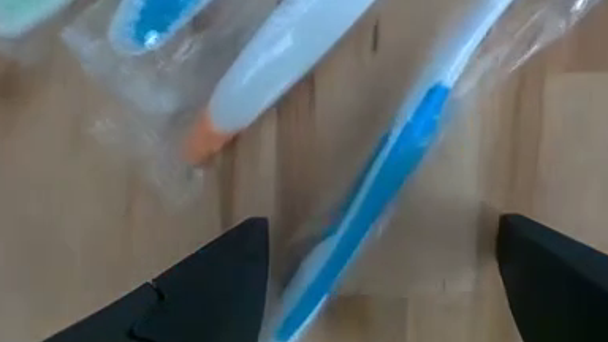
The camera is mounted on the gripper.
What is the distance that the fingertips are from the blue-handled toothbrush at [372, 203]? about 0.9cm
